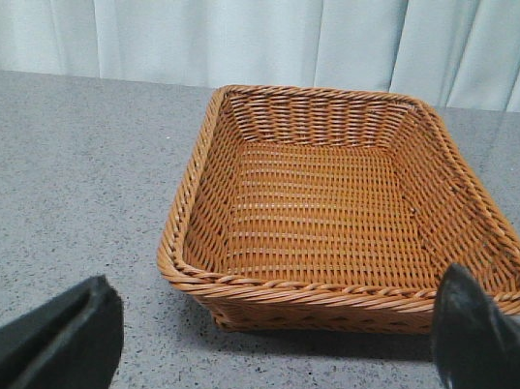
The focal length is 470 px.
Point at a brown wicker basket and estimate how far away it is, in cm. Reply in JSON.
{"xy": [326, 203], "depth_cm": 45.3}
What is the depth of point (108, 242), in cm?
39.4
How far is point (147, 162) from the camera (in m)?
0.511
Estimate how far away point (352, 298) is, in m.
0.270
